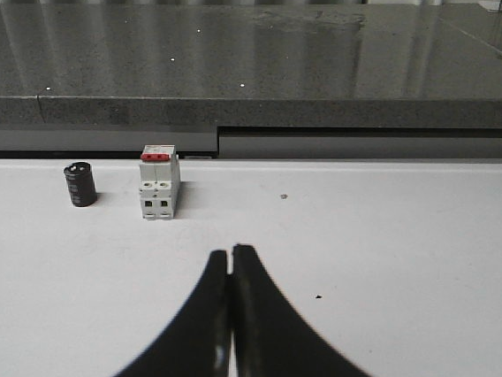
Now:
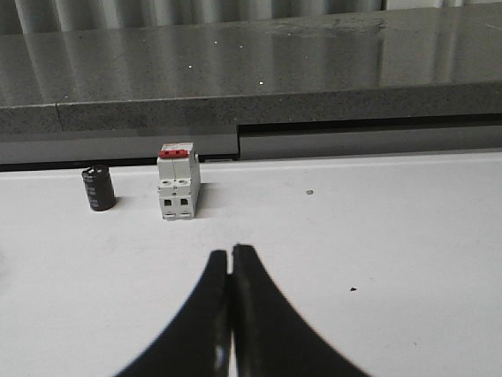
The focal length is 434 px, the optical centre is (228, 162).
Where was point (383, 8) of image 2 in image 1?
[364, 1]
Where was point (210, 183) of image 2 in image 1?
[189, 182]
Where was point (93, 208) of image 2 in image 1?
[74, 204]
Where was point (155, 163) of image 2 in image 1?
[135, 158]
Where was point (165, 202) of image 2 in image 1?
[146, 203]
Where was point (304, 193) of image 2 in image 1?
[278, 197]
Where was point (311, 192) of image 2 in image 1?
[285, 196]
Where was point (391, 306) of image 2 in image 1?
[351, 315]
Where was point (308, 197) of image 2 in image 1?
[281, 201]
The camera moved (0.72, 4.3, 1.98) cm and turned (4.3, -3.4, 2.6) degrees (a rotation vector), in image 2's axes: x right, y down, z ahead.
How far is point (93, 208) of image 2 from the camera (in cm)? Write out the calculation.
Match in image 1: (74, 204)
Lens distortion: small
With the camera's turn undone = (74, 204) rotated by (-4.3, 3.4, -2.6) degrees = (104, 242)
Parallax in y = 242 - 208 = 34 px
Pixels from centre = 242 - 162 = 80 px
Depth = (focal length * move down - pixels from centre * move ahead) / parallax = (434 * 4.3 - 80 * 1.98) / 34 = (1866.2 - 158.4) / 34 = 1707.8 / 34 = 50.2 cm
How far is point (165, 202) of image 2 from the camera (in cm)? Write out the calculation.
Match in image 1: (146, 203)
Lens distortion: small
With the camera's turn undone = (146, 203) rotated by (-4.3, 3.4, -2.6) degrees = (174, 239)
Parallax in y = 239 - 202 = 37 px
Pixels from centre = 239 - 162 = 77 px
Depth = (focal length * move down - pixels from centre * move ahead) / parallax = (434 * 4.3 - 77 * 1.98) / 37 = (1866.2 - 152.46) / 37 = 1713.74 / 37 = 46.3 cm
